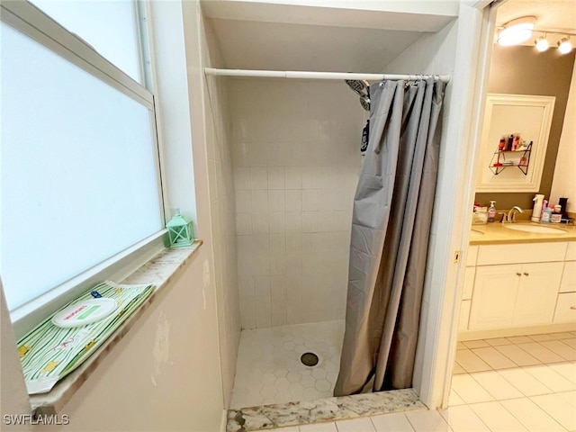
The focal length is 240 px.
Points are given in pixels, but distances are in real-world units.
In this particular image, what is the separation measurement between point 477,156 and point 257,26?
48.0 inches

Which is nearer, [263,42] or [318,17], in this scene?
[318,17]

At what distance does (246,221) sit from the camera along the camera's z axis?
204 centimetres

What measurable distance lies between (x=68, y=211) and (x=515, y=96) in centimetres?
291

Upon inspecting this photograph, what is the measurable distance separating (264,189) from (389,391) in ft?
5.20

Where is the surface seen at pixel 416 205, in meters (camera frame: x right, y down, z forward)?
(0.65, -0.05, 1.23)

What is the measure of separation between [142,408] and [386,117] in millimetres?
1355

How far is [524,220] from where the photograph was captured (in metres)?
2.21

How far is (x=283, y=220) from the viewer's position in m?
2.08

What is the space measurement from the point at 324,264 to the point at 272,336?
769mm

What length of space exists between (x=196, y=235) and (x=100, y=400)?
1.96ft

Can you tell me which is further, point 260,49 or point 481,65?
point 260,49

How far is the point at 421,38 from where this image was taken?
4.38ft

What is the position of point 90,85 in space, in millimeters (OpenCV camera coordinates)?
(-453, -299, 559)

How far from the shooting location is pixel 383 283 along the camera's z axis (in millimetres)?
1380

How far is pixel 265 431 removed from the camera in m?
1.23

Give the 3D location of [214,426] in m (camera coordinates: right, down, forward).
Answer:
(-0.32, 0.93, 1.07)

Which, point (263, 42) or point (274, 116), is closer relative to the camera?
point (263, 42)

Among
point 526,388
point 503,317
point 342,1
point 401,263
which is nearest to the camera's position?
point 342,1

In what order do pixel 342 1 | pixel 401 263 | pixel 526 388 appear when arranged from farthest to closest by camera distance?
1. pixel 526 388
2. pixel 401 263
3. pixel 342 1

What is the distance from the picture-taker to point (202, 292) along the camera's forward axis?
95 centimetres

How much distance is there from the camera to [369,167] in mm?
1277

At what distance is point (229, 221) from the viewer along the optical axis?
169 centimetres
